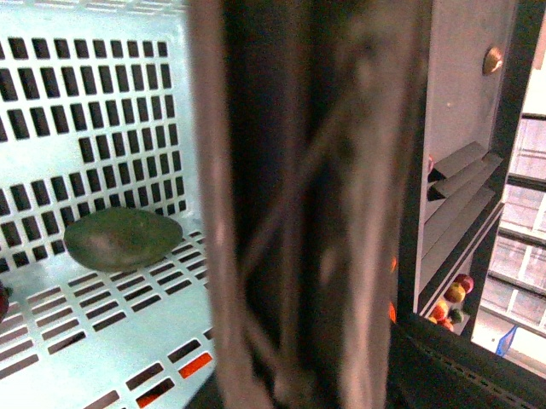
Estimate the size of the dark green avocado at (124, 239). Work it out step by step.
Physical size ≈ 9.9 cm
Edge pixels: (64, 239), (182, 239)
Size in the image = 182 - 64 = 118 px
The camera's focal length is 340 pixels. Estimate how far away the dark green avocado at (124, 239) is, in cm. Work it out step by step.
Distance from the camera = focal length × physical size / size in the image = 340 × 9.9 / 118 = 28.5 cm
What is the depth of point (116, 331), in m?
0.252
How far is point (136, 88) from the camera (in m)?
0.295
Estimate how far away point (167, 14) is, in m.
0.292
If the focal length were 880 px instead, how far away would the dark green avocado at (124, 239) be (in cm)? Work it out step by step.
Distance from the camera = focal length × physical size / size in the image = 880 × 9.9 / 118 = 73.8 cm
